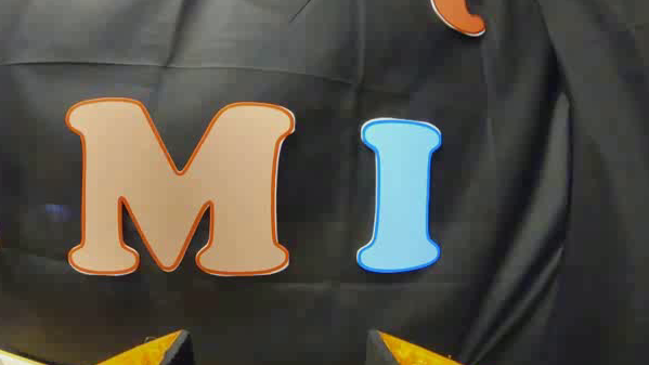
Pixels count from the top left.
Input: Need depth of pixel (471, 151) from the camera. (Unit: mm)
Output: ~730 mm
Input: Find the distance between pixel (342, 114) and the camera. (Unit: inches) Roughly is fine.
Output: ~25 in
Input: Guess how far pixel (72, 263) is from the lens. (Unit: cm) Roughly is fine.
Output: ~47 cm
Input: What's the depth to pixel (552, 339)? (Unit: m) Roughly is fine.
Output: ~0.71 m
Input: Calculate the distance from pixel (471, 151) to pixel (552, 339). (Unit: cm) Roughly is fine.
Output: ~64 cm
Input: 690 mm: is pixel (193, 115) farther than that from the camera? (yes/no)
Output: No
